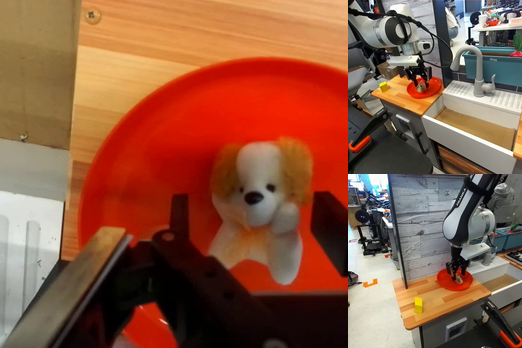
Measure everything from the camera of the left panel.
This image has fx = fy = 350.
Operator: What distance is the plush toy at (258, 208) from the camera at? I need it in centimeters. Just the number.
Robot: 17.3
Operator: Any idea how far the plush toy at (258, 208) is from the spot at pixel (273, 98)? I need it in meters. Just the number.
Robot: 0.056
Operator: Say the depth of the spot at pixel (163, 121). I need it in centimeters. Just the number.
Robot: 18.7
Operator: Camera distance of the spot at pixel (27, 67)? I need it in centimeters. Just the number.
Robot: 30.4
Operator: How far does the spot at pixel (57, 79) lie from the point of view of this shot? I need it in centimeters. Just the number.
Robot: 30.4
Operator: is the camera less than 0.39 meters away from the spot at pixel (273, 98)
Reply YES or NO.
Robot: YES.
